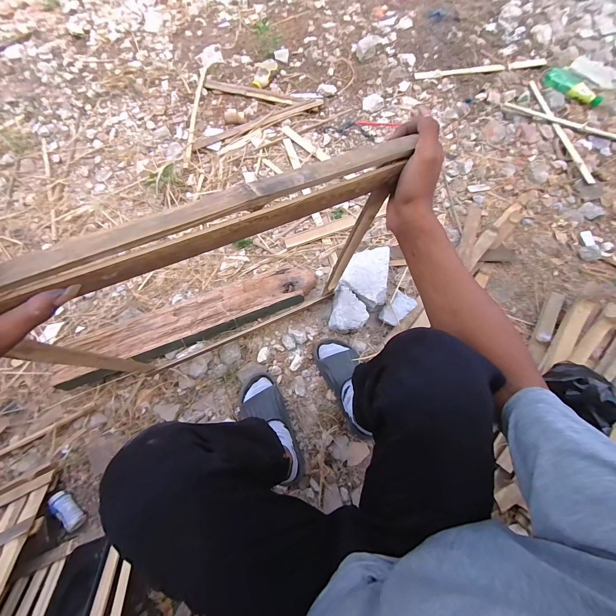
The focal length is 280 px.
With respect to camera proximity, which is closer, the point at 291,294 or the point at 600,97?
the point at 291,294

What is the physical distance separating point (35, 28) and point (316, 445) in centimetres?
208.8

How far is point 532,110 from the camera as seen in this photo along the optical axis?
3.337 feet

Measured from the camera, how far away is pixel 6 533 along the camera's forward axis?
587mm

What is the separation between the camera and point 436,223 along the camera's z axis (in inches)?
13.13

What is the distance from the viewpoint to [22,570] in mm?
575

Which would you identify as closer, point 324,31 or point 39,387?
point 39,387

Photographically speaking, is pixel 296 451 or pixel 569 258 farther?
pixel 569 258

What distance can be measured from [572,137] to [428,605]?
139.0cm

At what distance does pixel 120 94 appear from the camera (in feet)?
3.666

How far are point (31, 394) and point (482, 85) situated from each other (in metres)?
1.850

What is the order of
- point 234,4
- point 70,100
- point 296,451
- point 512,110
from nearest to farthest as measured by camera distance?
point 296,451 < point 512,110 < point 70,100 < point 234,4

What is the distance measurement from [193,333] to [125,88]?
110.1cm

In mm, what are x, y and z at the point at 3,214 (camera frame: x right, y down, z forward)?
(-1023, -313, 945)

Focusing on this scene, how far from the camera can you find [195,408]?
716mm

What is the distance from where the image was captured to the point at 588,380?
53.2cm

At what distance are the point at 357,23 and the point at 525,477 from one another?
1638 millimetres

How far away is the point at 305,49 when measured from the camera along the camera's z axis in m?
1.118

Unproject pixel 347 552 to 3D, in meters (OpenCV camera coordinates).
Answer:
(0.056, 0.351, 0.404)

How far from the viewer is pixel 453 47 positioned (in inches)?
44.87

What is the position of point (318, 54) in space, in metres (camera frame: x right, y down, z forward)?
(0.042, -1.001, 1.111)

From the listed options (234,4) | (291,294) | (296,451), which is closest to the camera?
(296,451)

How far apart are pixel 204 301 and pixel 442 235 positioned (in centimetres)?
62.3
